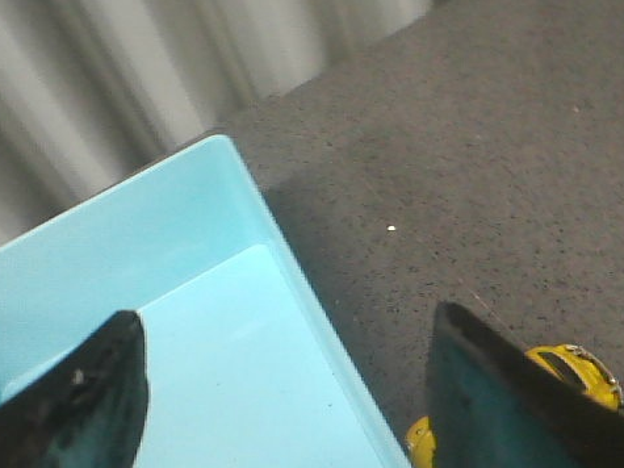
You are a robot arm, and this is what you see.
Give an estimate of the distance between the spot at pixel column 514, row 153 and the spot at pixel column 54, row 213.
(a) 70.5 cm
(b) 42.8 cm
Answer:
b
Which of the spot at pixel column 561, row 321 and the spot at pixel column 290, row 13 is at the greater distance from the camera?
(a) the spot at pixel column 290, row 13
(b) the spot at pixel column 561, row 321
Answer:
a
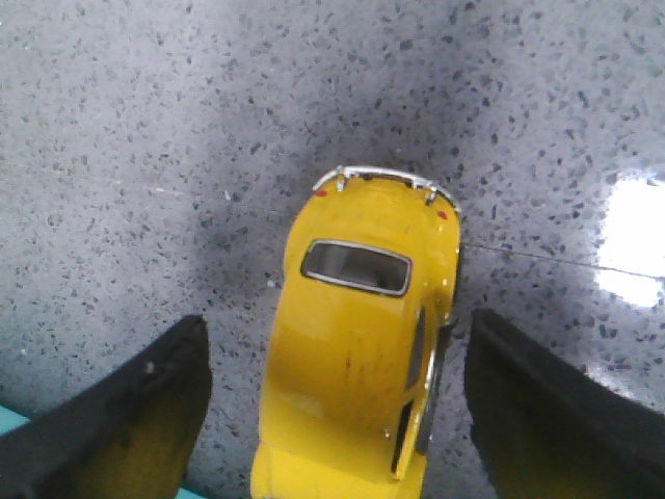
Give an estimate of the distance between the spot at pixel column 270, row 316 and the spot at pixel column 400, row 464.
(a) 6.1 cm
(b) 12.7 cm
Answer:
a
Which of the spot at pixel column 479, row 338 and the spot at pixel column 592, row 274 is at the greater distance from the camera?
(a) the spot at pixel column 479, row 338
(b) the spot at pixel column 592, row 274
Answer:
b
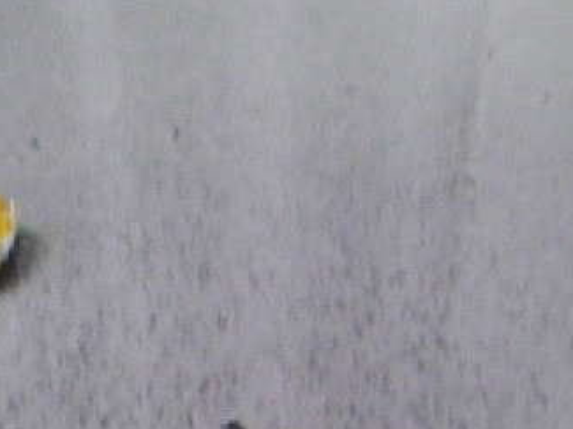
Give an estimate of the distance between the spot at pixel column 478, row 186 and the spot at pixel column 328, row 168.
(a) 10.3 cm
(b) 5.8 cm
Answer:
b
Which of the spot at pixel column 526, row 419 and the spot at pixel column 431, row 143 is at the greater distance from the camera?
(a) the spot at pixel column 526, row 419
(b) the spot at pixel column 431, row 143
Answer:
b
